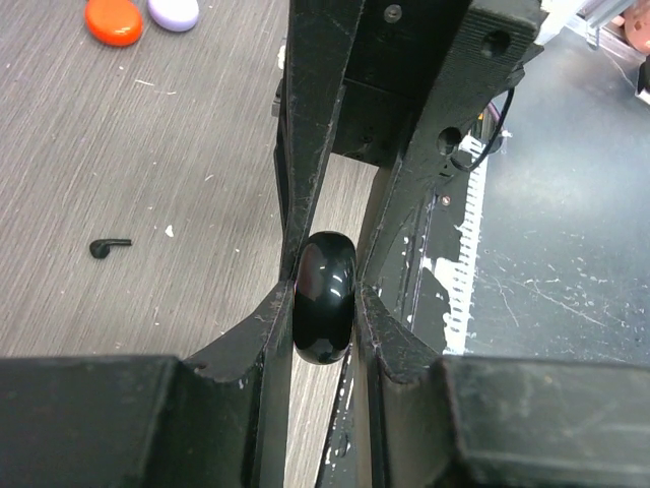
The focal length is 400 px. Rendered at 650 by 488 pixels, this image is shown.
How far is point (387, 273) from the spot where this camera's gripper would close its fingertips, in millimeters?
280

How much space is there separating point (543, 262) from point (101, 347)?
48.8 centimetres

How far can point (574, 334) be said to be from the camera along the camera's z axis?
0.480m

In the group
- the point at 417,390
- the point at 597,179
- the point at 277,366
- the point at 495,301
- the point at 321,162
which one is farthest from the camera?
the point at 597,179

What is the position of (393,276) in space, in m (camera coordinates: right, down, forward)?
(0.072, 0.032, 0.422)

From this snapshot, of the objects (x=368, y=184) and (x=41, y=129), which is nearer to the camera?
(x=41, y=129)

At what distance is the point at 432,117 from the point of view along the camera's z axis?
0.436 feet

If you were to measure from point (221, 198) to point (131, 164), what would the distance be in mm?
86

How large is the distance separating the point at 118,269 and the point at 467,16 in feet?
1.070

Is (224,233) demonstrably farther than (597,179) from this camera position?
No

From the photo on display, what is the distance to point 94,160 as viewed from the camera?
1.162 ft

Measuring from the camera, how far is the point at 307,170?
0.143 meters

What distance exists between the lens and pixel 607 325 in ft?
1.646

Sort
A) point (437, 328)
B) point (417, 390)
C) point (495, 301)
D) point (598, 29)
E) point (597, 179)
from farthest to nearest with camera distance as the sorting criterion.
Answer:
1. point (598, 29)
2. point (597, 179)
3. point (495, 301)
4. point (437, 328)
5. point (417, 390)

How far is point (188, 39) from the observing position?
1.357ft

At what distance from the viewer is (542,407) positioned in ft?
0.107

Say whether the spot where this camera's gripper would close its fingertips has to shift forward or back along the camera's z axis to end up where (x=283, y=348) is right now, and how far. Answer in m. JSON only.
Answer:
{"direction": "back", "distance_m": 0.034}

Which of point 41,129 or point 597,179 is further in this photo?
point 597,179

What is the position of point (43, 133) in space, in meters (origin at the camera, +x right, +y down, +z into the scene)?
(-0.247, -0.098, 0.346)

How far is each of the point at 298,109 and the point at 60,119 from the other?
0.323 meters

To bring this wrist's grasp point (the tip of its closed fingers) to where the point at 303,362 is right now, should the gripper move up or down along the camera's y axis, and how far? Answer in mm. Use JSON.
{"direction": "down", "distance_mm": 91}

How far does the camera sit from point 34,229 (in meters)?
0.325

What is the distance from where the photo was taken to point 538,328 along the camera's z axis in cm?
46.4

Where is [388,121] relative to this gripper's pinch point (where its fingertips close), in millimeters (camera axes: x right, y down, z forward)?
(29, -70, 20)

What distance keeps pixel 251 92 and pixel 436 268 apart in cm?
27.6

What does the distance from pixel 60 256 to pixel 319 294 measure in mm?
293

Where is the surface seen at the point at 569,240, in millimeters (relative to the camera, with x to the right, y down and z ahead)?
(319, -7, 516)
